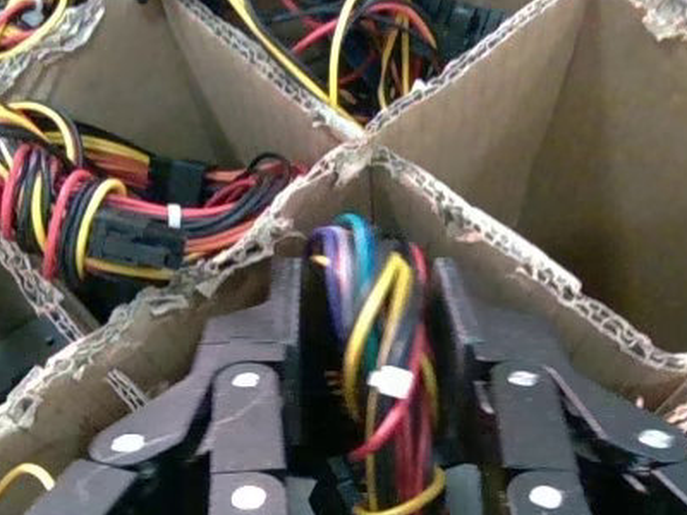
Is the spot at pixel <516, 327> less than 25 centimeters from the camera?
Yep.
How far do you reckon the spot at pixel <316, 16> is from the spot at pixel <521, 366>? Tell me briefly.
About 12.2 centimeters.
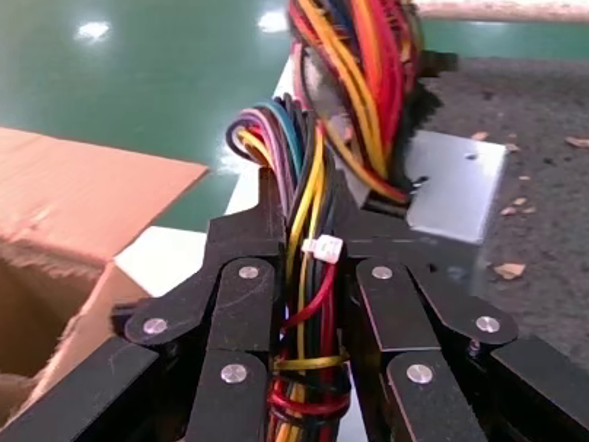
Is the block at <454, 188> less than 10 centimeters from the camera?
Nope.
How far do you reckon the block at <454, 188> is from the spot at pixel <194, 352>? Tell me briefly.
About 18.1 centimeters.
